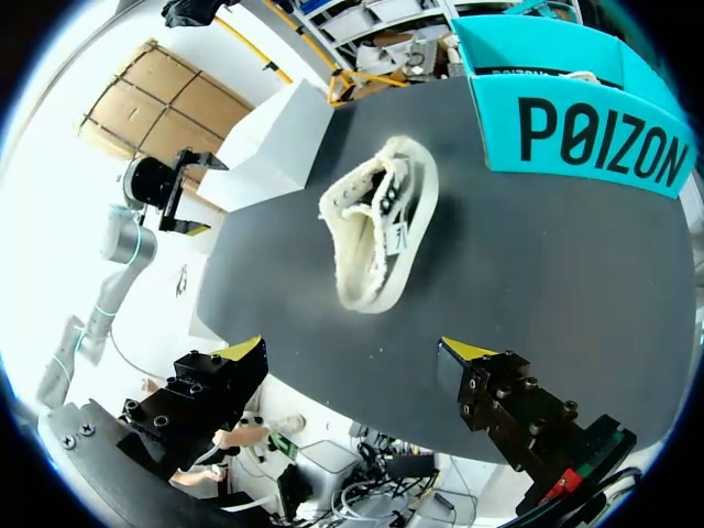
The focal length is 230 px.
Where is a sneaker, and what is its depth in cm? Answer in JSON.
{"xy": [380, 231], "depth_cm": 24.4}
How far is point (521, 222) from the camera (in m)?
0.230
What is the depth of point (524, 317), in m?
0.200
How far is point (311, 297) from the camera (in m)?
0.372
